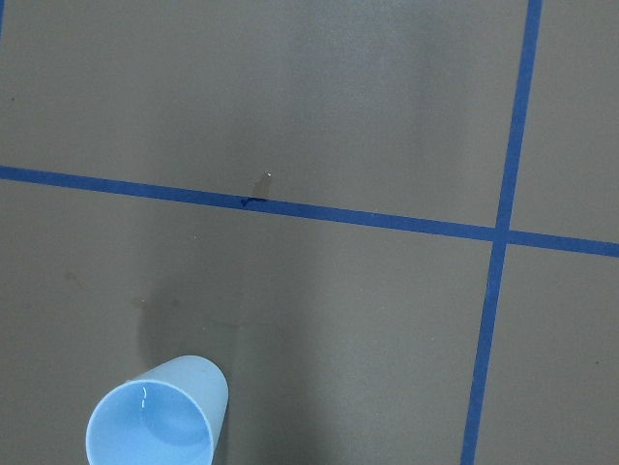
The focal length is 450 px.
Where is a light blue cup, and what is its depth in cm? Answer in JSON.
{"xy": [162, 418], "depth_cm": 31.6}
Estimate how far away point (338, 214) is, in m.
0.329
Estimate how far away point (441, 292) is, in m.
0.328
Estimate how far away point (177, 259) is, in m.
0.336
